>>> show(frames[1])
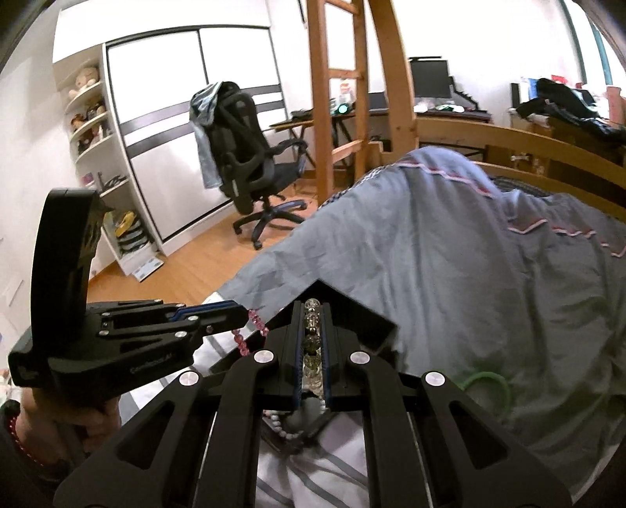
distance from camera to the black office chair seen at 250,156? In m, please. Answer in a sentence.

Relative to the camera, the black office chair seen at 250,156 sits at a depth of 1.35 meters.

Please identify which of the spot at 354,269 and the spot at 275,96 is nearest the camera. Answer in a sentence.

In this photo, of the spot at 354,269 and the spot at 275,96, the one closer to the camera is the spot at 354,269.

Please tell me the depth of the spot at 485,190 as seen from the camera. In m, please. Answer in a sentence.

The image puts the spot at 485,190 at a depth of 0.42 meters.

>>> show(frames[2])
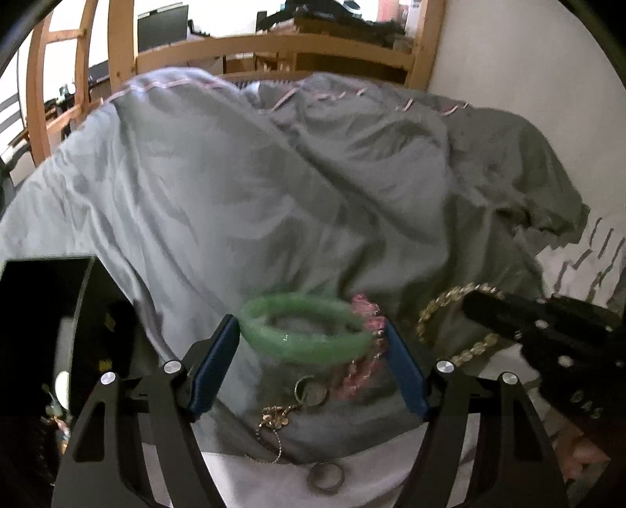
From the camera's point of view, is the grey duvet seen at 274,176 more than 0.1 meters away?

yes

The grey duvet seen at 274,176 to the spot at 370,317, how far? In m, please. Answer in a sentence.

Between the grey duvet seen at 274,176 and the spot at 370,317, the distance is 0.15 meters.

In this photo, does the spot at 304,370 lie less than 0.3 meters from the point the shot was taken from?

yes

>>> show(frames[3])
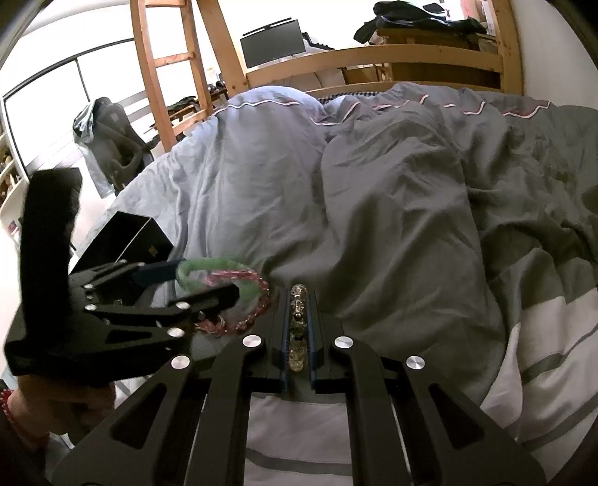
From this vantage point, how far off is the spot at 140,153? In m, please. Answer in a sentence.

The spot at 140,153 has a depth from the camera of 1.13 meters.

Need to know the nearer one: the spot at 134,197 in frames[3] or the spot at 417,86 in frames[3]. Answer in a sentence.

Checking the spot at 134,197 in frames[3] against the spot at 417,86 in frames[3], the one with less depth is the spot at 134,197 in frames[3].

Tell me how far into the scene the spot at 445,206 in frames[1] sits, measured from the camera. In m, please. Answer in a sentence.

The depth of the spot at 445,206 in frames[1] is 0.40 meters.

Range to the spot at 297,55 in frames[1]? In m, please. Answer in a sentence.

Relative to the camera, the spot at 297,55 in frames[1] sits at a depth of 1.94 meters.

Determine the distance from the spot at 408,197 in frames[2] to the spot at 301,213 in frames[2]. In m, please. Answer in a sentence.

The straight-line distance between the spot at 408,197 in frames[2] and the spot at 301,213 in frames[2] is 0.09 meters.

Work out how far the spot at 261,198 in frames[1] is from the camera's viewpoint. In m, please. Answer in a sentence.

Relative to the camera, the spot at 261,198 in frames[1] sits at a depth of 1.66 meters.

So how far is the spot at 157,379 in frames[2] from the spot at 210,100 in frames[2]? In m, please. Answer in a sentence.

distance from the spot at 157,379 in frames[2] to the spot at 210,100 in frames[2] is roughly 0.35 meters

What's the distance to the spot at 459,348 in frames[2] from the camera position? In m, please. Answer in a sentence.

From the lens, the spot at 459,348 in frames[2] is about 0.14 meters away.

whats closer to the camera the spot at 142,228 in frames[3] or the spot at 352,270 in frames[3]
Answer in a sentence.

Of the spot at 142,228 in frames[3] and the spot at 352,270 in frames[3], the one in front from the camera's view is the spot at 352,270 in frames[3].

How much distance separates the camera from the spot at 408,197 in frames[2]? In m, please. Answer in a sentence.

In camera coordinates, the spot at 408,197 in frames[2] has a depth of 0.18 meters.

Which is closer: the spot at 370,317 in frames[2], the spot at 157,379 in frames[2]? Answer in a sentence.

Weighing the spot at 370,317 in frames[2] against the spot at 157,379 in frames[2] for camera distance, the nearer is the spot at 157,379 in frames[2].

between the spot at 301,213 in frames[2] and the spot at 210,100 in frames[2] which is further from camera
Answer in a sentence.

Looking at the spot at 301,213 in frames[2] and the spot at 210,100 in frames[2], the one further back is the spot at 210,100 in frames[2].

